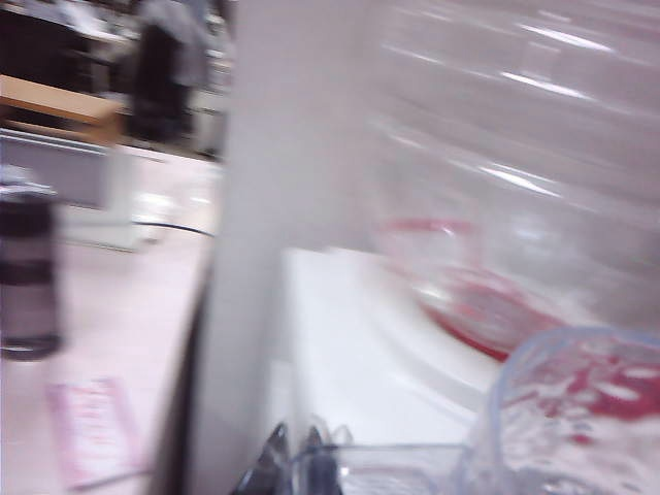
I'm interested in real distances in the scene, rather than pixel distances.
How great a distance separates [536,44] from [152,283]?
60.6 centimetres

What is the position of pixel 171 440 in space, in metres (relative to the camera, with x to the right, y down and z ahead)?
(-0.193, 0.222, 0.545)

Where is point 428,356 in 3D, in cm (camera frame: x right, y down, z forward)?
(5.7, 6.8, 29.9)

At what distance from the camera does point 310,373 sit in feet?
0.937

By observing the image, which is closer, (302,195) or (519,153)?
(519,153)

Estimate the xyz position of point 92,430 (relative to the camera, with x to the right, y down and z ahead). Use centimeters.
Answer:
(-24.1, 17.7, 46.0)

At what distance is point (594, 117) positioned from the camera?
35.3cm

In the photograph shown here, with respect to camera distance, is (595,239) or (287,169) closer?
(595,239)

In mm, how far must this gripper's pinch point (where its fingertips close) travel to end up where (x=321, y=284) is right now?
284

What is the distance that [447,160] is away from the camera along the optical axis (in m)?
0.410

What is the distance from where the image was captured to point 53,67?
100.26 inches

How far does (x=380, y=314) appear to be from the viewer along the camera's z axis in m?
0.334

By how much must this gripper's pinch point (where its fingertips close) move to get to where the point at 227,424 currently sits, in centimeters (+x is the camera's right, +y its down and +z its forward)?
(-12.6, 17.4, 47.4)

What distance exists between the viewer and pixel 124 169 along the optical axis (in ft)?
2.564

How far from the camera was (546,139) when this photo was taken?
0.372 metres

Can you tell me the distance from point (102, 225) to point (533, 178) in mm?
658

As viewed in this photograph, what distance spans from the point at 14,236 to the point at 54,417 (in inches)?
7.35

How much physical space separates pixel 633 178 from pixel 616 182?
0.036 feet

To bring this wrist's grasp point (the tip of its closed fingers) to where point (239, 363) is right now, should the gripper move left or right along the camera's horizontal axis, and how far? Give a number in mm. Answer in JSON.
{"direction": "left", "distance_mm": 105}

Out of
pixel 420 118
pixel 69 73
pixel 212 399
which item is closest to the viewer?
pixel 420 118

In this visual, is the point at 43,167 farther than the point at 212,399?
Yes

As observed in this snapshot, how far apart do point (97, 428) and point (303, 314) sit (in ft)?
0.912

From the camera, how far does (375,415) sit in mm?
267

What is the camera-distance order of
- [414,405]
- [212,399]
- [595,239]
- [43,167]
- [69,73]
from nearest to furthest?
[414,405] → [595,239] → [212,399] → [43,167] → [69,73]

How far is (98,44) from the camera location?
8.499 feet

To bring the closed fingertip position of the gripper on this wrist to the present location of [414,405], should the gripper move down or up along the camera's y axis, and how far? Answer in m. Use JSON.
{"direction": "down", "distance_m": 0.056}

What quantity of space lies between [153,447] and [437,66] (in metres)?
0.449
